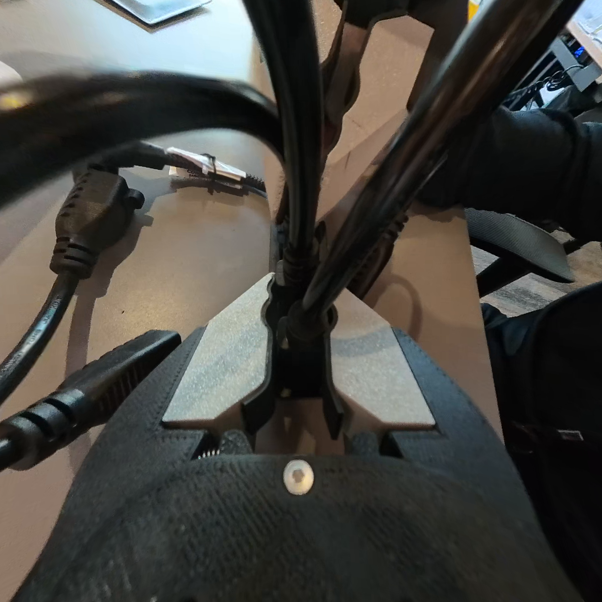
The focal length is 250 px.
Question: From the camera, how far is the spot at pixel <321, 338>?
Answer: 97 mm

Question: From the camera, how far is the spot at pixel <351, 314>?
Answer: 101 mm

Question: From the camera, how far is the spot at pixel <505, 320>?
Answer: 398 mm

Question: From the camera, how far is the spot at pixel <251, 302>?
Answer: 108 mm

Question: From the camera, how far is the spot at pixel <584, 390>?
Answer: 253 mm

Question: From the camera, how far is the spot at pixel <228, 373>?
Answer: 76 mm

